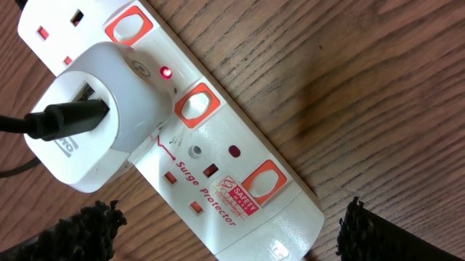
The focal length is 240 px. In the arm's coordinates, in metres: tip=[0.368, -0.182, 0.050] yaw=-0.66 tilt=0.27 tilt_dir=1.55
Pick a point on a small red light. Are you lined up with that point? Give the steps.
Small red light: at (166, 71)
Spot straight below the gripper: (240, 182)
Offset right in the picture ≈ -0.040 m
Offset up in the picture ≈ 0.058 m
Picture right, in the arm's axes = (cos(yaw), sin(yaw)) = (cos(-0.66), sin(-0.66)) = (0.790, -0.613)
Picture up, in the arm's axes = (-sin(yaw), cos(yaw)) = (0.613, 0.790)
Move = offset right · picture right + offset up · picture up = -0.040 · (0.790, -0.613) + 0.058 · (0.613, 0.790) = (0.004, 0.070) m
Target = tip + move = (0.368, -0.182) + (0.004, 0.070) = (0.372, -0.112) m
Distance to move = √(0.004² + 0.070²) = 0.070 m
Lined up (within 0.02 m)? 0.070 ≥ 0.02, so no
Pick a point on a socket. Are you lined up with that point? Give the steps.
Socket: at (217, 167)
Spot straight below the gripper: (240, 182)
Offset right in the picture ≈ -0.013 m
Offset up in the picture ≈ 0.008 m
Picture right, in the arm's axes = (cos(yaw), sin(yaw)) = (cos(-0.66), sin(-0.66)) = (0.790, -0.613)
Picture up, in the arm's axes = (-sin(yaw), cos(yaw)) = (0.613, 0.790)
Move = offset right · picture right + offset up · picture up = -0.013 · (0.790, -0.613) + 0.008 · (0.613, 0.790) = (-0.005, 0.014) m
Target = tip + move = (0.368, -0.182) + (-0.005, 0.014) = (0.363, -0.168) m
Distance to move = √((-0.005)² + 0.014²) = 0.015 m
Lined up (within 0.02 m)? 0.015 < 0.02, so yes
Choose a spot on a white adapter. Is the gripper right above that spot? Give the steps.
White adapter: at (102, 130)
Spot straight below the gripper: (240, 182)
Offset right in the picture ≈ -0.053 m
Offset up in the picture ≈ 0.034 m
Picture right, in the arm's axes = (cos(yaw), sin(yaw)) = (cos(-0.66), sin(-0.66)) = (0.790, -0.613)
Picture up, in the arm's axes = (-sin(yaw), cos(yaw)) = (0.613, 0.790)
Move = offset right · picture right + offset up · picture up = -0.053 · (0.790, -0.613) + 0.034 · (0.613, 0.790) = (-0.021, 0.059) m
Target = tip + move = (0.368, -0.182) + (-0.021, 0.059) = (0.347, -0.123) m
Distance to move = √((-0.021)² + 0.059²) = 0.063 m
Lined up (within 0.02 m)? 0.063 ≥ 0.02, so no
